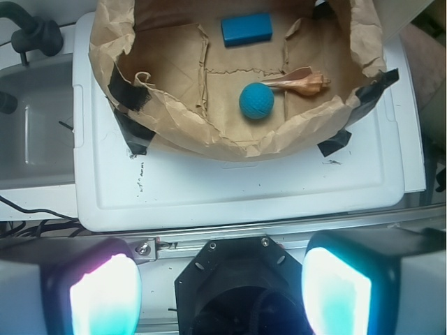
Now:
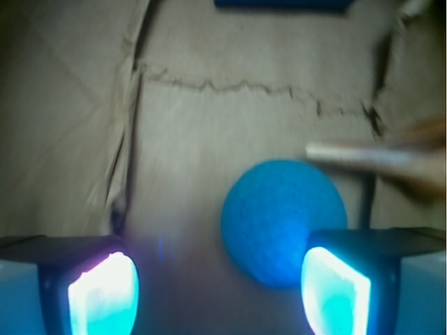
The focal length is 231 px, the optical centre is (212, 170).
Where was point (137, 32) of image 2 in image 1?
[203, 59]
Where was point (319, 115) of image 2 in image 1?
[264, 75]
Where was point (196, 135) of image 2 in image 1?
[224, 87]
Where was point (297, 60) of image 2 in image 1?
[254, 59]
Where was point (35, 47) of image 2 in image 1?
[172, 66]
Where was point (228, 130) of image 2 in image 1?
[234, 84]
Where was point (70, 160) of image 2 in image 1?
[188, 98]
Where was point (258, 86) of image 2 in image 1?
[242, 70]
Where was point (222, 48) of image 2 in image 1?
[229, 60]
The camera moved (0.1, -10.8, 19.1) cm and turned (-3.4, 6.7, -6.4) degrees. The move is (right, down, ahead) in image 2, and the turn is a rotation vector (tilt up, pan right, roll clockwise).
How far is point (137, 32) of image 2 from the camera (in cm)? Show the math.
In image 1: (203, 59)
Lens distortion: too large to triangulate
Depth ≈ 8.4 cm
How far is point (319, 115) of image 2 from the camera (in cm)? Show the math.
In image 1: (264, 75)
Lens distortion: small
With the camera's turn undone = (264, 75) rotated by (3.4, -6.7, 6.4) degrees = (248, 66)
Parallax in x = 248 - 319 = -71 px
Pixels from centre = 248 - 212 = 36 px
Depth = (focal length × move right - pixels from centre × move ahead) / parallax = (231 × 0.1 - 36 × 19.1) / (-71) = (23.1 - 687.6) / (-71) = -664.5 / (-71) = 9.4 cm
